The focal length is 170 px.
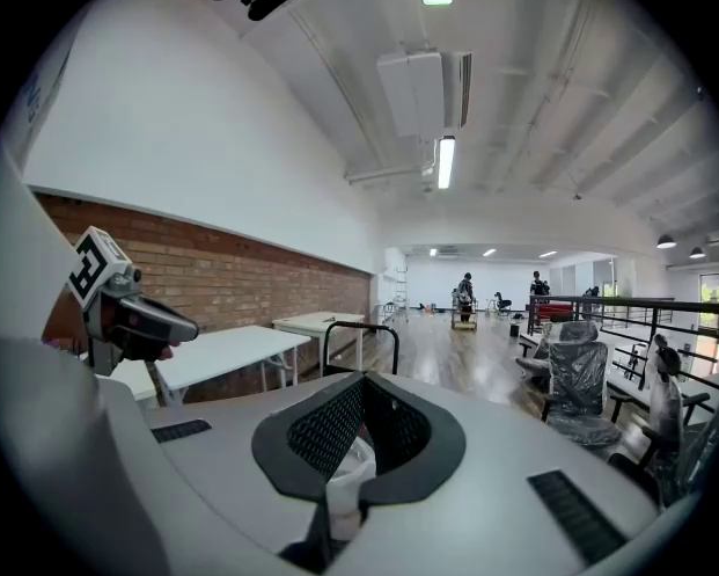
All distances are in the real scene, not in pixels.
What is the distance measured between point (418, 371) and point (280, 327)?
1.788 meters

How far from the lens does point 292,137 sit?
135.0cm

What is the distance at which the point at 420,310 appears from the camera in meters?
6.004

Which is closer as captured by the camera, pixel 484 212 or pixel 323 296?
pixel 323 296

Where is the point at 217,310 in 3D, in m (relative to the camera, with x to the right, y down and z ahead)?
(-0.980, 0.150, 1.007)

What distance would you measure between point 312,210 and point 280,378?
1.731 m

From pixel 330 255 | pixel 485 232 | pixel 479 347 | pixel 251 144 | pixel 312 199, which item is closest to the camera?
pixel 251 144

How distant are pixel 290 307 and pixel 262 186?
1.133 metres

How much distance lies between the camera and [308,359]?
195.3cm

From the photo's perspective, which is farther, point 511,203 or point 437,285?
point 437,285

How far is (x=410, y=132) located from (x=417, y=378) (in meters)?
2.804

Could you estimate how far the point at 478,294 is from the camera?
207.04 inches

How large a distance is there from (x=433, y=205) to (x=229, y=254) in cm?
409.8

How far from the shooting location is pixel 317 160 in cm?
177.5

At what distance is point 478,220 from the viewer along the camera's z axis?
130.89 inches

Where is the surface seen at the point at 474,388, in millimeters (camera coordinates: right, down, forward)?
(1256, 1105, 1553)

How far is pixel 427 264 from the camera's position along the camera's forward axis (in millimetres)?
6023

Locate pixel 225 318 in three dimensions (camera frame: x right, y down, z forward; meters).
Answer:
(-0.958, 0.213, 1.062)

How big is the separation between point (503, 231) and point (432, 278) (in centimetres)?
303.1

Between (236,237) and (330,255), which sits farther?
(330,255)

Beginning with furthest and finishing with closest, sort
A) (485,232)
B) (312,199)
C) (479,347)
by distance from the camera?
1. (485,232)
2. (479,347)
3. (312,199)

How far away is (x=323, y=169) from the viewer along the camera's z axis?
6.212ft

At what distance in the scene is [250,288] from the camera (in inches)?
50.03
